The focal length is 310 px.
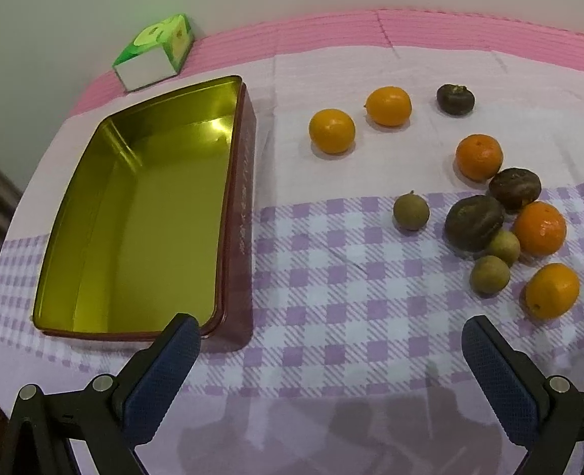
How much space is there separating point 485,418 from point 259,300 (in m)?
0.163

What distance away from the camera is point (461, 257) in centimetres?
18.6

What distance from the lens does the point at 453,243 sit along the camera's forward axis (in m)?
0.182

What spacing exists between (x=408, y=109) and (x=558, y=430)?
255mm

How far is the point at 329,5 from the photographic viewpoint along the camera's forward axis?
1.312ft

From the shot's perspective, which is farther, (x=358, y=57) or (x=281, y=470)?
(x=358, y=57)

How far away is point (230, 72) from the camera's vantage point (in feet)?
1.178

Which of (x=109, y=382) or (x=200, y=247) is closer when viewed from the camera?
(x=109, y=382)

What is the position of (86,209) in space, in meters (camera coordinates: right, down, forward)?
(-0.205, -0.025, 0.259)

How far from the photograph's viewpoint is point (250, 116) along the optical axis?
0.269 metres

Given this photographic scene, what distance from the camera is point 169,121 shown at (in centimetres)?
30.0

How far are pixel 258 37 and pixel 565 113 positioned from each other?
43.6cm

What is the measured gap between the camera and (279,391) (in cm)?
17.1

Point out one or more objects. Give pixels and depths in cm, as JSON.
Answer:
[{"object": "dark fruit", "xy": [455, 99], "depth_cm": 23.9}, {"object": "toffee tin", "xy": [238, 207], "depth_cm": 20.2}, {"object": "tissue box", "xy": [154, 53], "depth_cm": 35.5}]

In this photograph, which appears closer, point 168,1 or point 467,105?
point 467,105

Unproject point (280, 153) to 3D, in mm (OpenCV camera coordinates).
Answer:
(-11, -73, 264)

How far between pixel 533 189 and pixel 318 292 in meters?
0.169

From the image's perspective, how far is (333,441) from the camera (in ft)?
0.491
